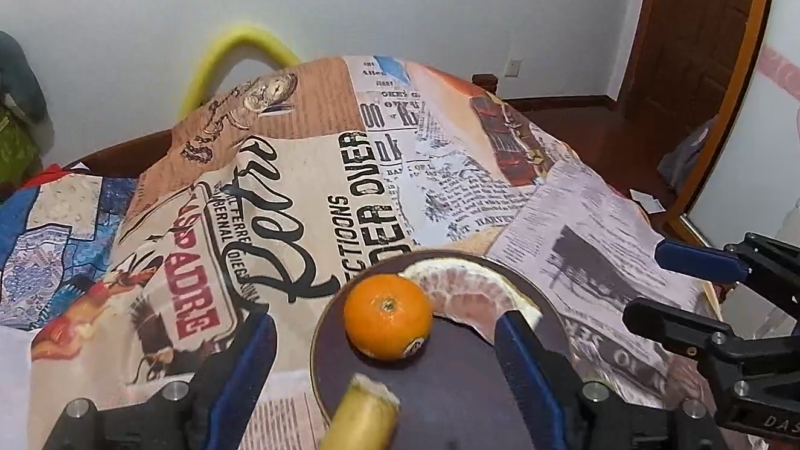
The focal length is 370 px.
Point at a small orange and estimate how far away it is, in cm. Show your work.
Location: (387, 315)
Opposite edges: (344, 303), (429, 331)
Apparent span = √((429 − 344)² + (331 − 303)²) = 89 px
True span ≈ 6.1 cm
Distance from the camera = focal length × true span ÷ apparent span = 370 × 6.1 ÷ 89 = 25.4 cm
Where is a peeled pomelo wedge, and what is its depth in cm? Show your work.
Location: (468, 293)
Opposite edges: (456, 321), (485, 266)
Apparent span = √((485 − 456)² + (321 − 266)²) = 62 px
True span ≈ 4.9 cm
Distance from the camera = focal length × true span ÷ apparent span = 370 × 4.9 ÷ 62 = 29.2 cm
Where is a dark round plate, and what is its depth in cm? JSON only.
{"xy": [462, 423], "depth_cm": 22.5}
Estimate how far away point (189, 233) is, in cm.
33.0
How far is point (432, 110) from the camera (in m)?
0.574
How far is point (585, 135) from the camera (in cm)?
176.1
